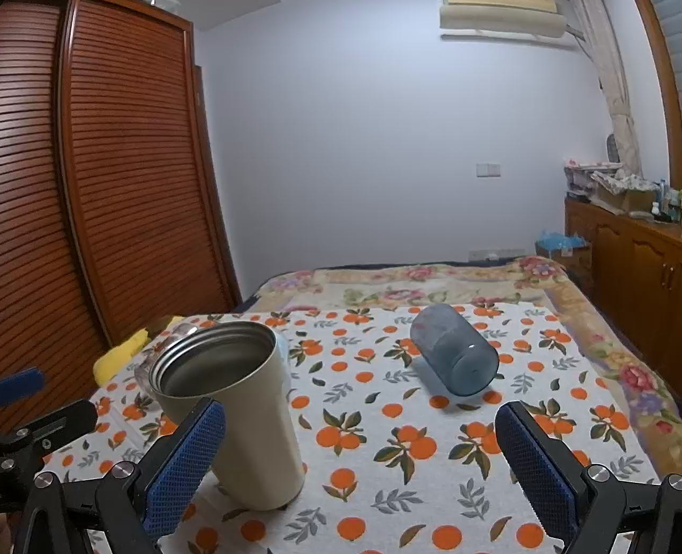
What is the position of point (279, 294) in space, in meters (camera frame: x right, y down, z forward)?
(-0.261, 0.073, 1.373)

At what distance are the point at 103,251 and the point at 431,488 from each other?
1.017 meters

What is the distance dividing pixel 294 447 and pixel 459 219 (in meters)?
2.179

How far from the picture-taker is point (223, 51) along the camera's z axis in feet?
6.625

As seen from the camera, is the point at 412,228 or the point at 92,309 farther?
the point at 412,228

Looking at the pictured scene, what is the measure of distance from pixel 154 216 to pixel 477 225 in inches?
77.37

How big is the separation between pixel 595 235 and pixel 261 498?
2.091m

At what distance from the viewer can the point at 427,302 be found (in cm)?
114.7

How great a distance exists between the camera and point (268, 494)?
0.196m

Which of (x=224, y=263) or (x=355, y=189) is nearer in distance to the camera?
(x=224, y=263)

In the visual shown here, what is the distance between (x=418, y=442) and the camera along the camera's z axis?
25.8 centimetres

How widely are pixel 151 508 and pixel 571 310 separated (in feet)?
3.798

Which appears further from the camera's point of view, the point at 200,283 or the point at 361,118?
the point at 361,118

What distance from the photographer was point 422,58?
5.976ft

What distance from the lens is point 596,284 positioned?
1.513m

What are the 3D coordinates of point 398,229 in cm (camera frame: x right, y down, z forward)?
(40.0, -33.7, 225.7)

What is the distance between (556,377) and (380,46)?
2.311 m

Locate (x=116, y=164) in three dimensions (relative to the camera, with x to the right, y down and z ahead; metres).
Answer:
(-0.735, -0.384, 0.842)

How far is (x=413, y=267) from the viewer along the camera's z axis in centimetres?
152.1

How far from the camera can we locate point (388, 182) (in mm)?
2164

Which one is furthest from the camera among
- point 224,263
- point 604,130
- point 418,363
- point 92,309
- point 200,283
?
point 604,130

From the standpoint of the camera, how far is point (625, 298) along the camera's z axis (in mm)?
1200

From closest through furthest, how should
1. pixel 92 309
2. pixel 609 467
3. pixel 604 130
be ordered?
1. pixel 609 467
2. pixel 92 309
3. pixel 604 130
